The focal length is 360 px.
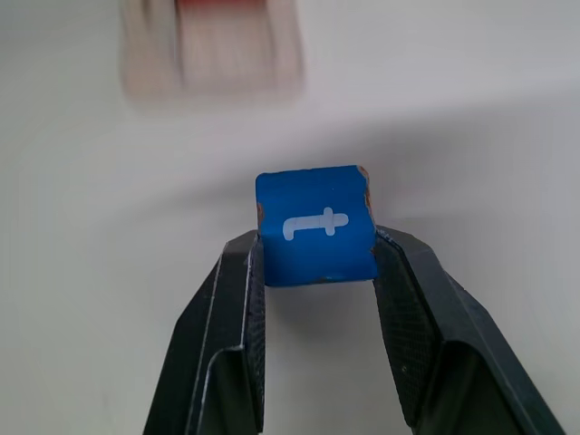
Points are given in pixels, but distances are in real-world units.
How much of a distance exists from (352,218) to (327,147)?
0.109ft

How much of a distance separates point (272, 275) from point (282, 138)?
0.047 m

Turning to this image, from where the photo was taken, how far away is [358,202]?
94 mm

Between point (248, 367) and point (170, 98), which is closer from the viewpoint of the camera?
point (248, 367)

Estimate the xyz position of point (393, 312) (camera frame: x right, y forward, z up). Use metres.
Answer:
(0.024, 0.079, -0.021)

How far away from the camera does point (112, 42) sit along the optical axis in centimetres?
12.5

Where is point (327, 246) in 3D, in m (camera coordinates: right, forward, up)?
(0.010, 0.091, -0.007)

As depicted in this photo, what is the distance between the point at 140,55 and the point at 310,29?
61 mm

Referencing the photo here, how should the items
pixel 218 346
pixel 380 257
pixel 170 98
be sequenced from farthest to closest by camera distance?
pixel 170 98 > pixel 380 257 > pixel 218 346

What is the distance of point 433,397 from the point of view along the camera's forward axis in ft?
0.205

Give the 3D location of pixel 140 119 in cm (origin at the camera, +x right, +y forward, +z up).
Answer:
(-4.8, 11.7, 3.3)

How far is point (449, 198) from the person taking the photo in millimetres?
108

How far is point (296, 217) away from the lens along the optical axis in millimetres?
93

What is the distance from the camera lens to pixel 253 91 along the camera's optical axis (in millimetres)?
120

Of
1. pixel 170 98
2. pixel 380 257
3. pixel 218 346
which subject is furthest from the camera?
pixel 170 98

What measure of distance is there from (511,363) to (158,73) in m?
0.125

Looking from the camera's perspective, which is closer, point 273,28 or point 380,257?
point 380,257

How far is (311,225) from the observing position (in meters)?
0.092

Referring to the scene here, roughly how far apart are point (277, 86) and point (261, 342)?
0.085 metres

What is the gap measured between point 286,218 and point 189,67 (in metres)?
0.068

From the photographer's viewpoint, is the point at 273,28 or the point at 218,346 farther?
the point at 273,28

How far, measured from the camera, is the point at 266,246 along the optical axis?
0.304 feet

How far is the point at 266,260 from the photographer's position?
9.3cm
